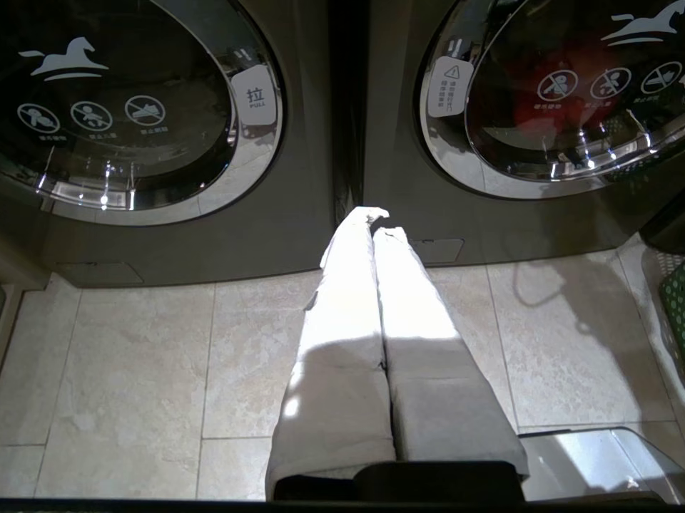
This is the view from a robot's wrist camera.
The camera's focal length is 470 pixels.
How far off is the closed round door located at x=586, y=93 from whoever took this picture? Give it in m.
0.702 meters.
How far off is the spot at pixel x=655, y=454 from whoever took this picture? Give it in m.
0.752 meters.
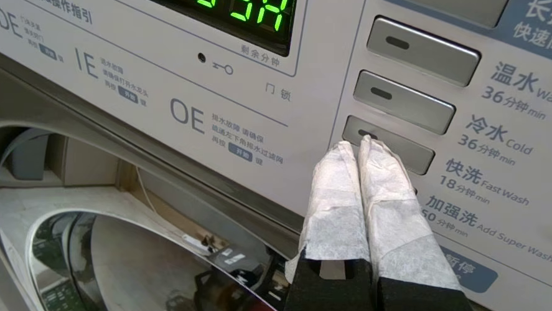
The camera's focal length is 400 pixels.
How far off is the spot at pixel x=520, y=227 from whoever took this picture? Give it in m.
0.133 meters.
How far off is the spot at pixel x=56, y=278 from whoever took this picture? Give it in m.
0.467 meters.
